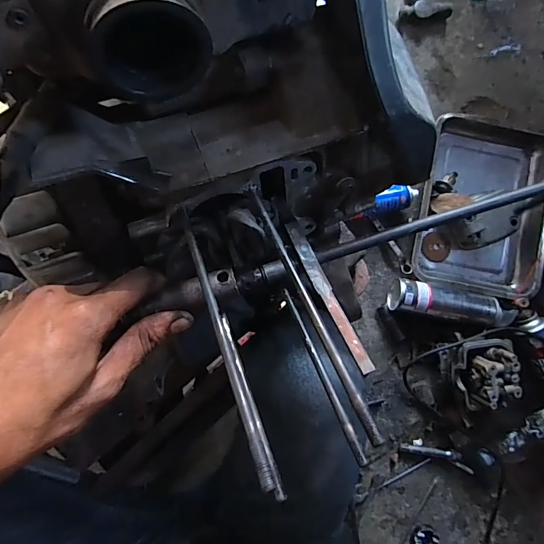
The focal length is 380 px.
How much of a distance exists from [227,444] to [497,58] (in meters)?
0.918

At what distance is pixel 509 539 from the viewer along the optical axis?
0.782 m

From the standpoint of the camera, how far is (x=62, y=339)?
0.200 meters

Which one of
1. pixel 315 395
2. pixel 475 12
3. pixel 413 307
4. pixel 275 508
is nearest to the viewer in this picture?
pixel 315 395

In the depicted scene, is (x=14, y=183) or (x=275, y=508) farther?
(x=275, y=508)

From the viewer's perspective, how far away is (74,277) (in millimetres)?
274

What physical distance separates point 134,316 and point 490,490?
2.749 feet

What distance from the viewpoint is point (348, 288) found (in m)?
0.356

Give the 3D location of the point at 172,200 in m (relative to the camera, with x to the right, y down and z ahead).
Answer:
(-0.065, -0.047, 0.250)

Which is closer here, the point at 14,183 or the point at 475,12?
the point at 14,183

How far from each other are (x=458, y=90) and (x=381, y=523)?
0.904 m

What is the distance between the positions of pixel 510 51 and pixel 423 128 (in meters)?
0.788

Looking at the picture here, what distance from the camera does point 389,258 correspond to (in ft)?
2.552

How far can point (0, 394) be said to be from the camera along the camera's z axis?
189mm

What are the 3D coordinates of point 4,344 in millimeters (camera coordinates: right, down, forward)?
(-138, 37, 200)

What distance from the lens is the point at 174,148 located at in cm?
25.5

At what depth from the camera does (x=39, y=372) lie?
19.5 cm

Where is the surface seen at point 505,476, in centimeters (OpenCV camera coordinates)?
(47.9, 41.8, 78.3)

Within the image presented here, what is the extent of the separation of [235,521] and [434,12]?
947 mm

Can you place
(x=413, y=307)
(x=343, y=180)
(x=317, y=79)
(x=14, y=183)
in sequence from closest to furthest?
(x=14, y=183)
(x=317, y=79)
(x=343, y=180)
(x=413, y=307)

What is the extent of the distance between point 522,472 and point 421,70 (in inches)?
34.47

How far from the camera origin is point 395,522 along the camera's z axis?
0.768m

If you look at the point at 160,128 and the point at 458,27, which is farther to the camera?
the point at 458,27
